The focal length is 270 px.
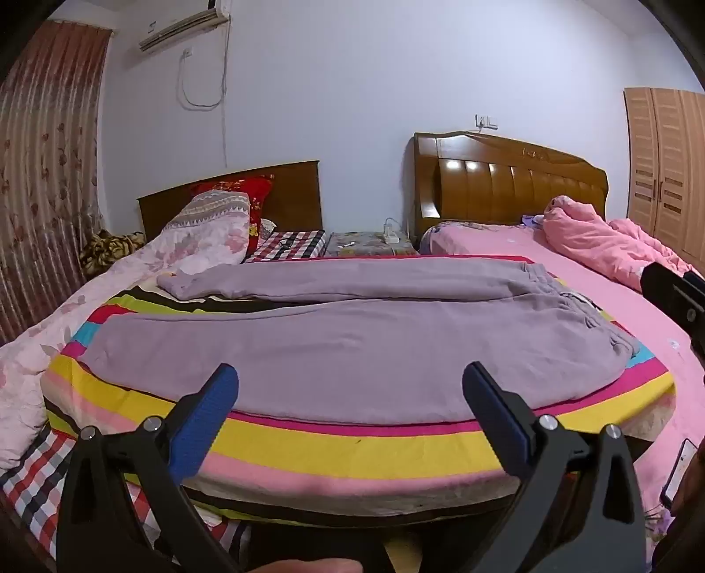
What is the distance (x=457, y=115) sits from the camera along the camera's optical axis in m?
1.435

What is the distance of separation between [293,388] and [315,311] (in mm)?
158

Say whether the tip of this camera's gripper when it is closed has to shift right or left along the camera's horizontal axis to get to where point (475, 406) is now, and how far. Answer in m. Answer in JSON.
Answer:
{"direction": "right", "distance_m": 0.050}

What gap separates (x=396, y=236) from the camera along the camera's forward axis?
1.550 m

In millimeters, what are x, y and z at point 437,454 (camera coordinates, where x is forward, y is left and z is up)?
(198, -75, -142)

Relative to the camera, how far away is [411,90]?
1380mm

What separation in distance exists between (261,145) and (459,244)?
53.47 inches

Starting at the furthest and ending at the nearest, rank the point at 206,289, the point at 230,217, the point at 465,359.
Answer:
the point at 230,217
the point at 206,289
the point at 465,359

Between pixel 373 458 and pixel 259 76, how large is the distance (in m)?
2.024

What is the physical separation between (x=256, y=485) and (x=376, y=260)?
1.728 ft

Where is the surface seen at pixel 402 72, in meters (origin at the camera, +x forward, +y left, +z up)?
(1.328, -0.341, 1.416)

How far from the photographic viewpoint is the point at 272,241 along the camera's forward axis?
5.001ft

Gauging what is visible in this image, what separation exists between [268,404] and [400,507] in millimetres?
163

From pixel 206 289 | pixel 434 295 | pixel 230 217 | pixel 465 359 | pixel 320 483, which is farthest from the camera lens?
pixel 230 217

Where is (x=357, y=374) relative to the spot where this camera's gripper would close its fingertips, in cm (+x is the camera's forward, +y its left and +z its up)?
(15.9, -0.7, -5.7)

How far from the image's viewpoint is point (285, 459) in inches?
7.87

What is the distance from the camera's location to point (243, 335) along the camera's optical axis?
355mm

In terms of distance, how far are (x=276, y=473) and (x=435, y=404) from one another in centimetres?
16.2

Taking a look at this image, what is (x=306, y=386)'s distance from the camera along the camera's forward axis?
27.4 centimetres

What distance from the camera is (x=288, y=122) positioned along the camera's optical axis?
1475 mm

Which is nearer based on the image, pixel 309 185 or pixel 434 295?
pixel 434 295

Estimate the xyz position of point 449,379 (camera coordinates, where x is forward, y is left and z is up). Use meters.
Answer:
(0.270, -0.107, -0.096)

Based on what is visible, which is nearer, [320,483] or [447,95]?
[320,483]

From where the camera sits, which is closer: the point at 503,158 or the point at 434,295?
the point at 434,295

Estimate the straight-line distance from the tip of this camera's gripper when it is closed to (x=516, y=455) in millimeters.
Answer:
88

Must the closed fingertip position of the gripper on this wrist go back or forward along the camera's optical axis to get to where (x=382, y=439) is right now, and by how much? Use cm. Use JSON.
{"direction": "forward", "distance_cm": 8.8}

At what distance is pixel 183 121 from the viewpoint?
1.407m
